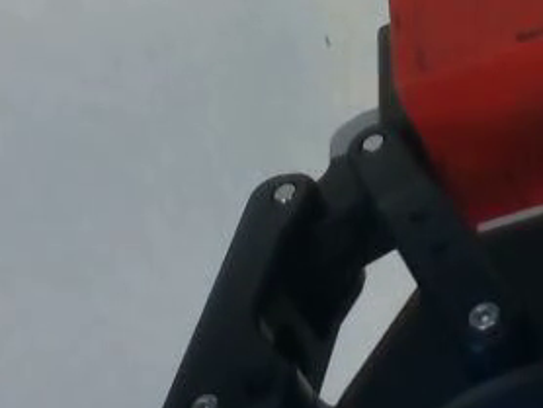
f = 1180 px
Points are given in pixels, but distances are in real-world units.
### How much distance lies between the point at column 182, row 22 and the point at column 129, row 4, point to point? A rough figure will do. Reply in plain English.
About 1 inch, straight-line.

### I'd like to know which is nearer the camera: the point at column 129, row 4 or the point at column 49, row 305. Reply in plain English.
The point at column 129, row 4.

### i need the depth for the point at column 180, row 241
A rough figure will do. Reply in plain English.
About 25 inches.

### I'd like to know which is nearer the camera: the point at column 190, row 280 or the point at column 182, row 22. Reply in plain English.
That would be the point at column 182, row 22.

